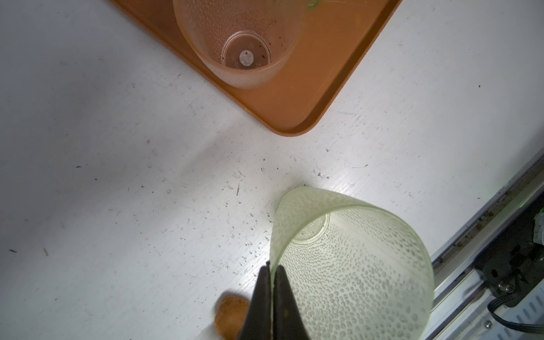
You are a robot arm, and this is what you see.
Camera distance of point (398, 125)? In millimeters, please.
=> 208 millimeters
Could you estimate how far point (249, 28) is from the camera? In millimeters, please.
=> 179 millimeters
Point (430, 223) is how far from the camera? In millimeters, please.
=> 222 millimeters
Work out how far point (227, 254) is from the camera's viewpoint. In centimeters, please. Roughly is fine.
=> 20 centimeters
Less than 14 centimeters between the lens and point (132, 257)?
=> No
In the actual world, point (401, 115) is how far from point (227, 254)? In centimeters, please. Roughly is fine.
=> 23 centimeters
